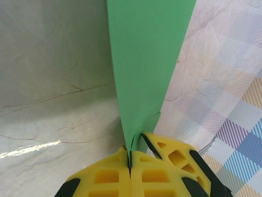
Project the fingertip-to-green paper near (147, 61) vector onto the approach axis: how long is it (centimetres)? 4.8 centimeters along the approach axis.
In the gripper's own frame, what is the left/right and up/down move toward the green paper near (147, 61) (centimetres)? Adjust 1.3 centimeters to the right and 4.6 centimeters up.
